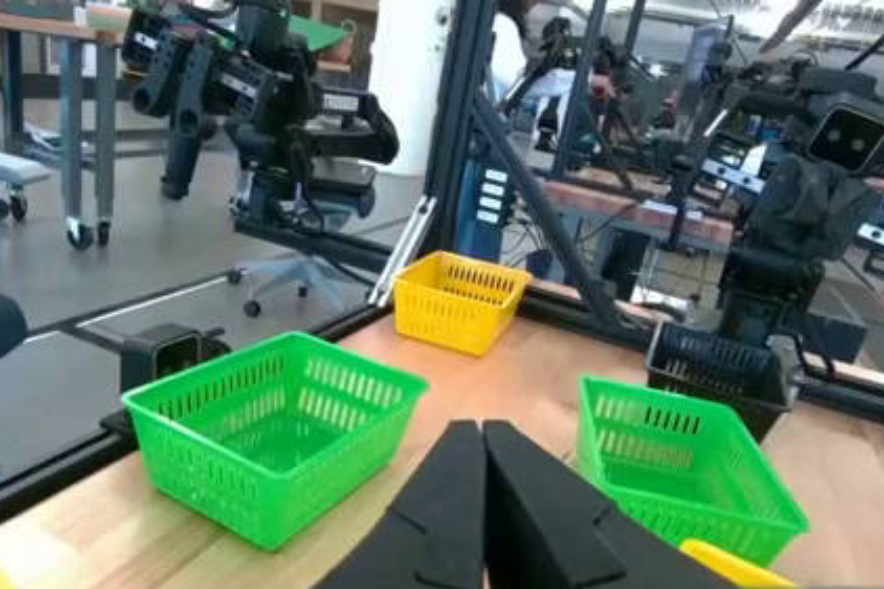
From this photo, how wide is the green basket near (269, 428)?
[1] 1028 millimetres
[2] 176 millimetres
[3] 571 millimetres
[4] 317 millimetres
2

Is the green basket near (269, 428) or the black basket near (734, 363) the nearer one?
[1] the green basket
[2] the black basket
1

